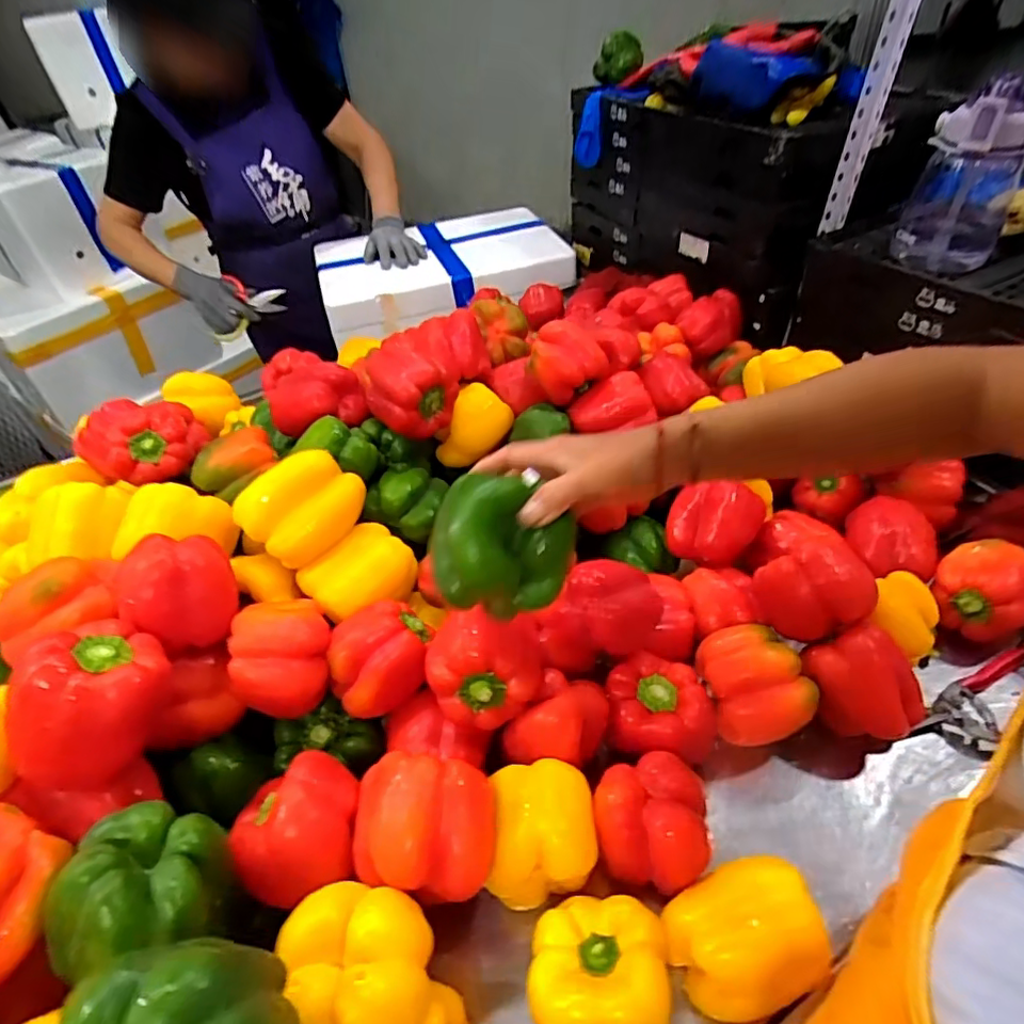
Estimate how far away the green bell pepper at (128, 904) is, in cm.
37.0
